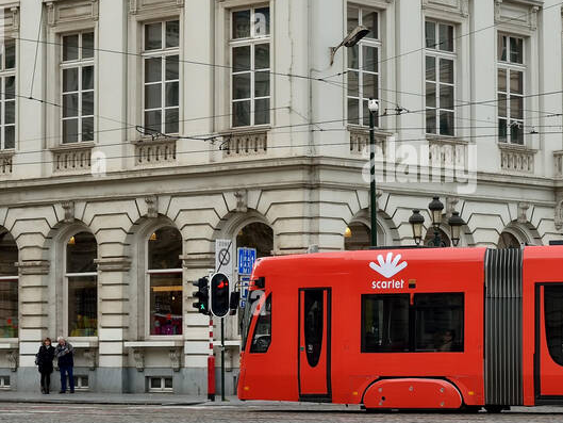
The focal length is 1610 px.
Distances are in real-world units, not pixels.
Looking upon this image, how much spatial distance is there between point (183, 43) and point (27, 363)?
33.8 feet

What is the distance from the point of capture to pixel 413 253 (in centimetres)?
2974

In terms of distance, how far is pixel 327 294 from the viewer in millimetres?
30002

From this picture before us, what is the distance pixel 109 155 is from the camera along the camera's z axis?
44.0 m

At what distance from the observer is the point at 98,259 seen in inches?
1739

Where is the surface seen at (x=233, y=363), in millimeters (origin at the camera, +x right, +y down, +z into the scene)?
(-1220, 3904, 41497)

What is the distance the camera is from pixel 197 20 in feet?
138

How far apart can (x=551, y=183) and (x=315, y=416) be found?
1696 centimetres

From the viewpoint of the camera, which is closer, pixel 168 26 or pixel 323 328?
pixel 323 328

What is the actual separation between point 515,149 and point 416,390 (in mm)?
15712

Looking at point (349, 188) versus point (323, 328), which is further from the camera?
point (349, 188)

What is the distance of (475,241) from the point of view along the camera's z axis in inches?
1651

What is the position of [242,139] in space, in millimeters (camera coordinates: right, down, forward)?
(-995, -1843, 41209)

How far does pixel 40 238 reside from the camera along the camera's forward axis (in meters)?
45.4

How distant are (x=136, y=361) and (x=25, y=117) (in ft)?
25.6

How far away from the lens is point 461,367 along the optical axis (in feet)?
95.4

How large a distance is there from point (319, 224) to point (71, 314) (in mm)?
9304

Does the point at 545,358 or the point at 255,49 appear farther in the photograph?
the point at 255,49

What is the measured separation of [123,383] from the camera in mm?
43507

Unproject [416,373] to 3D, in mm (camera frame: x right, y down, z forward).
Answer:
(2467, 2960, 29312)

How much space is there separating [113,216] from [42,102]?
13.7 ft
